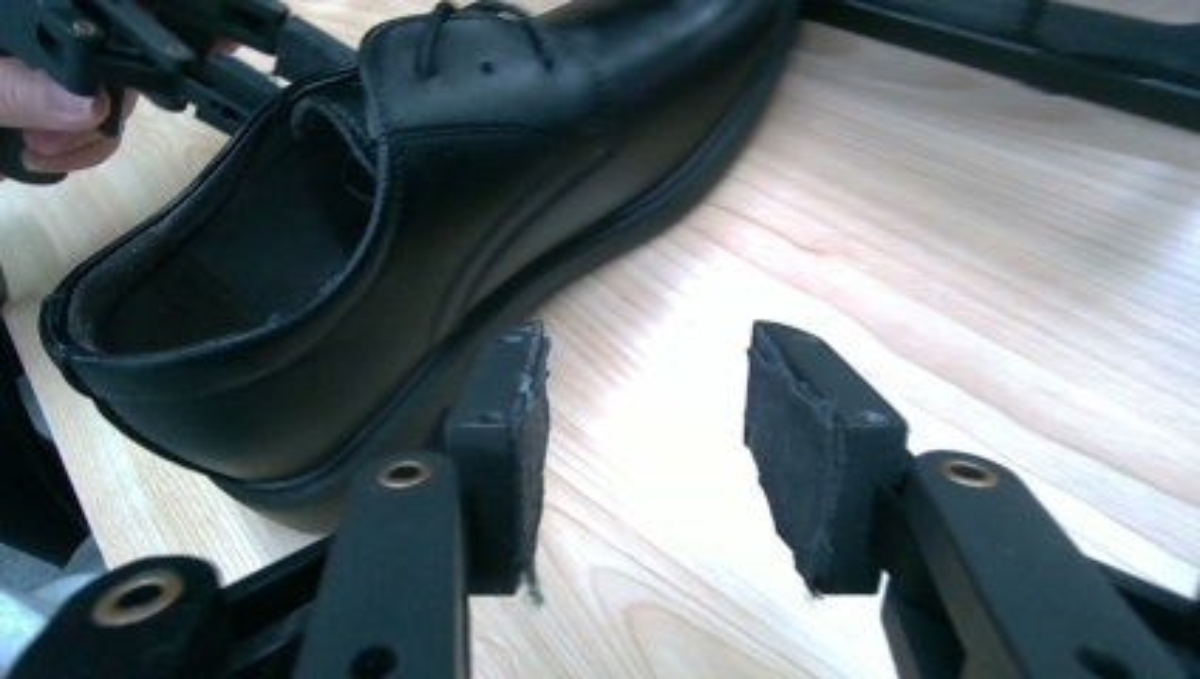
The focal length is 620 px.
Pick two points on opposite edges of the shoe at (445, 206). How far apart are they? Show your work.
True size ≈ 9.2 cm
Edge pixels: (330, 72), (533, 308)
Size in the image = √((533 - 330)² + (308 - 72)²) = 311 px
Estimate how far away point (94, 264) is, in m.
0.163
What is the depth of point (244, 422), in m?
0.156
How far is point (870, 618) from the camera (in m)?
0.159
